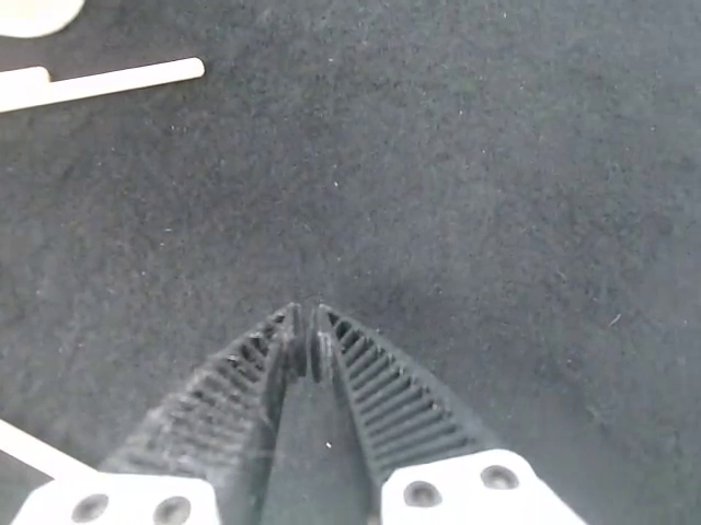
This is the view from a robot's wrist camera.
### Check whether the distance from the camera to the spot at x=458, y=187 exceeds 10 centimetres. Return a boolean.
true

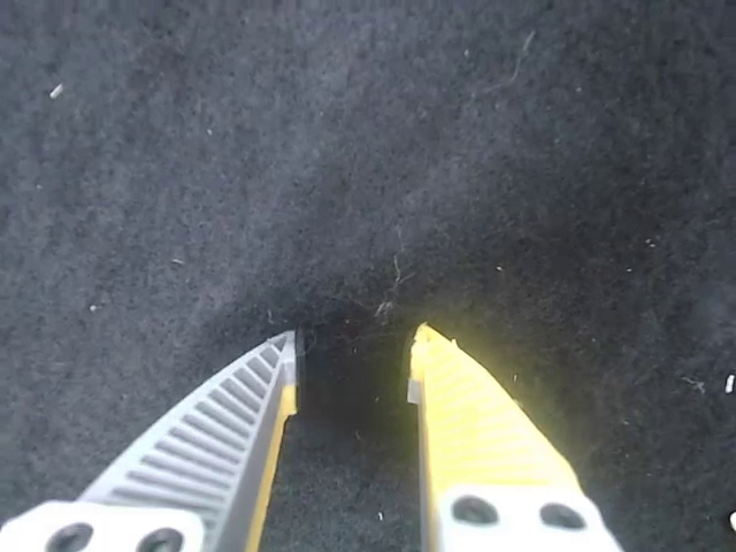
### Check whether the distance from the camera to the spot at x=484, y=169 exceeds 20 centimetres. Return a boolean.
false

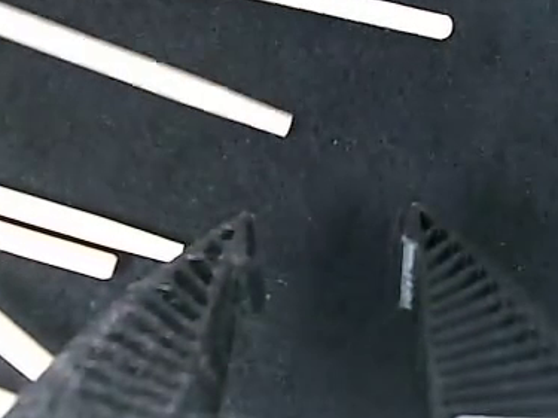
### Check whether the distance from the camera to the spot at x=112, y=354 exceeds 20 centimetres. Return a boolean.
false

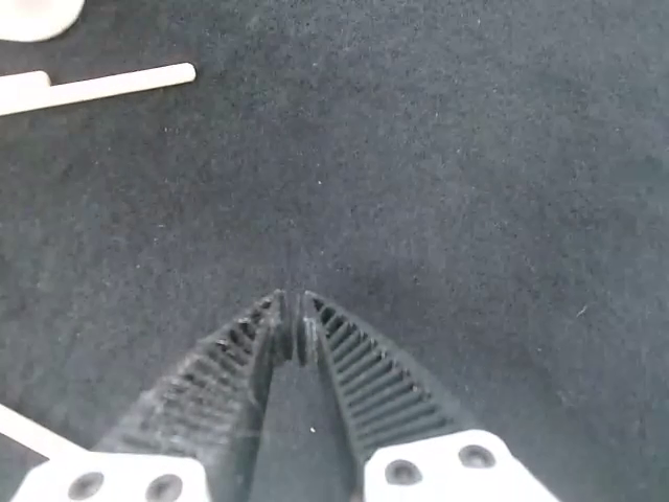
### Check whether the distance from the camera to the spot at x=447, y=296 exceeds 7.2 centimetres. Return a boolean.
true

